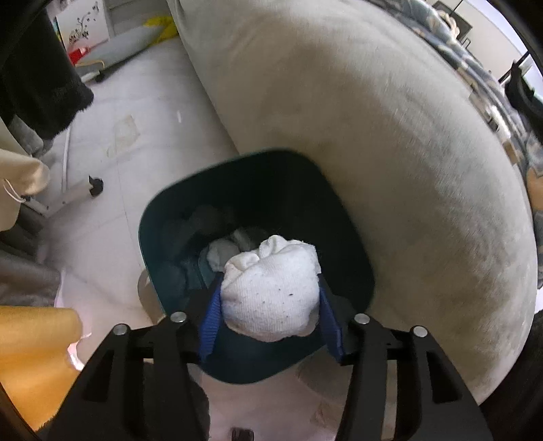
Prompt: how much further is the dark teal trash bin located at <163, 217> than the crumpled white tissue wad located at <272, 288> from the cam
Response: 5.1 inches

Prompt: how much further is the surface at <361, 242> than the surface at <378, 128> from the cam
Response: 2.6 inches

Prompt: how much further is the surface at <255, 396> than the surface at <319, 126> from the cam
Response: 7.8 inches

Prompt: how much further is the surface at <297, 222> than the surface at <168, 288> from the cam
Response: 5.0 inches

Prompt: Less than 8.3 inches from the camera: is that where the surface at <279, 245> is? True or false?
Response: True

